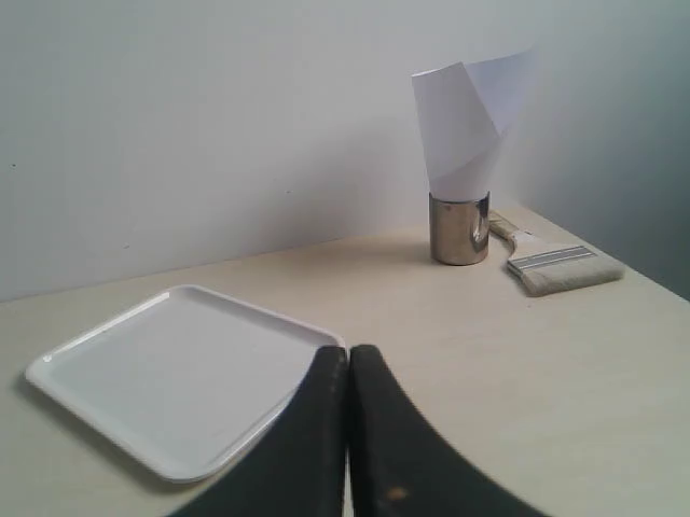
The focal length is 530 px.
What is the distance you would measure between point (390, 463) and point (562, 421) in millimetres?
369

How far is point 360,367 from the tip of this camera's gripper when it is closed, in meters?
0.02

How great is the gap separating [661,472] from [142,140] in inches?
22.61

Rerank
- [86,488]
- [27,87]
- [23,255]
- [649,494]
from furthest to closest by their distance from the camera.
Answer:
[23,255] > [27,87] > [86,488] > [649,494]

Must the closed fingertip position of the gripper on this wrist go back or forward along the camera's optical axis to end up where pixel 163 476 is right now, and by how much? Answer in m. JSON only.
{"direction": "forward", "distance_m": 0.251}

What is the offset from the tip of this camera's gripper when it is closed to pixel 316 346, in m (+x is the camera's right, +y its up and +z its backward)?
(-0.027, -0.069, -0.383)

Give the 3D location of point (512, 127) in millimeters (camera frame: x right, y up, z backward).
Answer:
(224, 146, -706)

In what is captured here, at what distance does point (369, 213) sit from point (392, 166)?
2.82 inches

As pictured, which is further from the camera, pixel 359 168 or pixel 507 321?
pixel 359 168

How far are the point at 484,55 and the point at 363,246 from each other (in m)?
0.28

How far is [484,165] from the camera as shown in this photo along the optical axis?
562mm

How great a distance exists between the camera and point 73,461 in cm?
40.4

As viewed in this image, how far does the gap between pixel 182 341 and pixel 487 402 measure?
298 millimetres

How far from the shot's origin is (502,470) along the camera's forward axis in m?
0.36

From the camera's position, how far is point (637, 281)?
55.7 cm

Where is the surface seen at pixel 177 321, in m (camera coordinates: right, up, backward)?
(-0.177, -0.089, -0.568)

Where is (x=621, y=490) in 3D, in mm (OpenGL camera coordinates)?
(174, -158, -334)

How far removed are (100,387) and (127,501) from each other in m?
0.14

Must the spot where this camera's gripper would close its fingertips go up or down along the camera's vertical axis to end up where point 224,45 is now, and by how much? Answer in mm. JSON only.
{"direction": "up", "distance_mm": 245}

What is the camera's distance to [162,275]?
68.2 centimetres

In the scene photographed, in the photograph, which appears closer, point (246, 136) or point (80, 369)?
point (80, 369)

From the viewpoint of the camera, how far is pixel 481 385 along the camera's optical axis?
0.44 meters

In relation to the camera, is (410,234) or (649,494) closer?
(649,494)

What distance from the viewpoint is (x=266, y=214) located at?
68.6 centimetres

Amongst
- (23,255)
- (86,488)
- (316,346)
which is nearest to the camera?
(86,488)

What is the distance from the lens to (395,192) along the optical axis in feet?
2.33

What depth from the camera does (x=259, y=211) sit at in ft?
2.23
